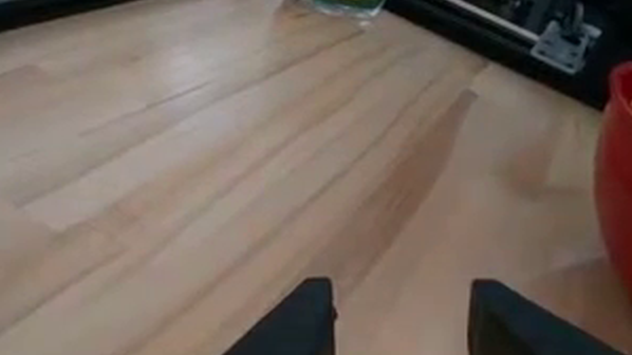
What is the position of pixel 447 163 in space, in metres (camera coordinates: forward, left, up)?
(0.481, -0.093, 0.010)

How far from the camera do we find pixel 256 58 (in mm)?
537

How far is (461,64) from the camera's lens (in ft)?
2.22

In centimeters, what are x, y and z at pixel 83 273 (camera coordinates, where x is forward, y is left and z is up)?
(28.9, 9.6, -4.0)

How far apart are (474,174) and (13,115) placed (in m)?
0.29

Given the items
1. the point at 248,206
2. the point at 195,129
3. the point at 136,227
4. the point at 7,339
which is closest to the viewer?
the point at 7,339

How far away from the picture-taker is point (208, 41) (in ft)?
1.76

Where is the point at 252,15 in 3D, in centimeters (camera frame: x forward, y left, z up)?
(61.2, 5.5, 14.2)

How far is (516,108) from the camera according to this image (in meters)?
0.62

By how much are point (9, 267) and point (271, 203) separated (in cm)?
13.9

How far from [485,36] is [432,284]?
44.0 cm

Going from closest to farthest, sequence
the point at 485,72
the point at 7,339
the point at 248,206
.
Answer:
the point at 7,339
the point at 248,206
the point at 485,72

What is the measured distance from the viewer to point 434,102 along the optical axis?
22.53 inches

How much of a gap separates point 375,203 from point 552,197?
157 millimetres

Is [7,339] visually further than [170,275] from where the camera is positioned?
No

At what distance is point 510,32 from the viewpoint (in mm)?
752

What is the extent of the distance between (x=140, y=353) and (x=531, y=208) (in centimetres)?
29.9

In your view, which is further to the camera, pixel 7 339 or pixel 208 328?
pixel 208 328

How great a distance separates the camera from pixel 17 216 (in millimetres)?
306

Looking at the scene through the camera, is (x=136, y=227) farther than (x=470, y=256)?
No

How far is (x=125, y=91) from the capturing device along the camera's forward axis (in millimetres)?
428

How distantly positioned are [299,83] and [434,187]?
0.14 metres

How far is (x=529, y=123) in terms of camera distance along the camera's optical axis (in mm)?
598
